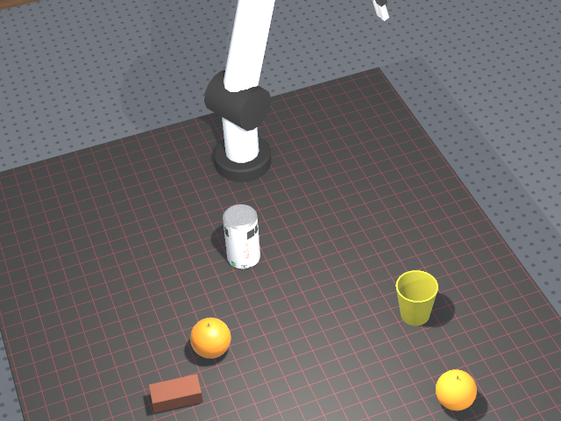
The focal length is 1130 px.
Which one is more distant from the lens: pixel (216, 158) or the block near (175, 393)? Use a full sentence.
Out of pixel (216, 158) and the block near (175, 393), the one further from the camera is pixel (216, 158).
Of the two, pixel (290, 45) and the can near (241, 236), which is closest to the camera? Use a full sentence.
Comparing how far pixel (290, 45) and the can near (241, 236) are from the camera, the nearer is the can near (241, 236).
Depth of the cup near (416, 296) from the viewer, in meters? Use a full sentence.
Looking through the camera, the cup near (416, 296) is about 2.14 m away.
